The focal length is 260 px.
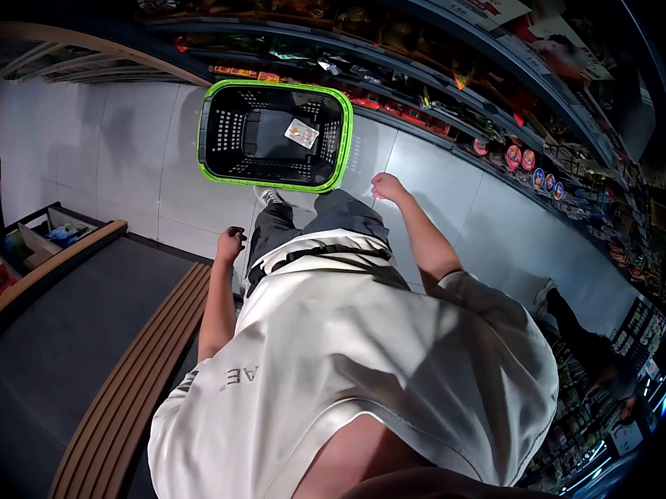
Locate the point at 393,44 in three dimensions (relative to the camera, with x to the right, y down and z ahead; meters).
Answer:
(0.135, -0.412, 0.386)

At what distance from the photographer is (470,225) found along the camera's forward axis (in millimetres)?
1394

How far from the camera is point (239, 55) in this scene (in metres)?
0.65

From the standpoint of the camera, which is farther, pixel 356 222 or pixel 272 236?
pixel 272 236

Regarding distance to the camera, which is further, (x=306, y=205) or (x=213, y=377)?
(x=306, y=205)

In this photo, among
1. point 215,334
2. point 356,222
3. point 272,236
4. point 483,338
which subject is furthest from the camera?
point 272,236

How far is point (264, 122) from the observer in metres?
1.07

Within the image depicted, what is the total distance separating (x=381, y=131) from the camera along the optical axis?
116.4 centimetres

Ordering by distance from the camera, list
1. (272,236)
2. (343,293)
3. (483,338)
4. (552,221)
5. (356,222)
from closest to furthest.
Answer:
(483,338), (343,293), (356,222), (272,236), (552,221)

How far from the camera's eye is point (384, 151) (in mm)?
1215

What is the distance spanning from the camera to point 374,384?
0.594ft

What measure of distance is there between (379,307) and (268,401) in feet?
0.47

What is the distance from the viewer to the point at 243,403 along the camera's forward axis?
0.18 m

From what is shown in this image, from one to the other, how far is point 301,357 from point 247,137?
112.5 cm

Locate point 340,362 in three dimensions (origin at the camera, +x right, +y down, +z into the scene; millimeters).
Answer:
(8, 103, 217)

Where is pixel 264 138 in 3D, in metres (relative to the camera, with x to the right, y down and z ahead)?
(-0.320, -0.527, 1.102)

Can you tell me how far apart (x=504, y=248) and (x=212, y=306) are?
68.85 inches

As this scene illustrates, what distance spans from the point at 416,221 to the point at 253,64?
943 mm

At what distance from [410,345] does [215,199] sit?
1300 millimetres

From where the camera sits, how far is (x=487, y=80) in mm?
414

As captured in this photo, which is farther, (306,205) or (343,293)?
(306,205)

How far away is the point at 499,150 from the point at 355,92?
2.257 feet

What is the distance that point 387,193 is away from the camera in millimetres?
594
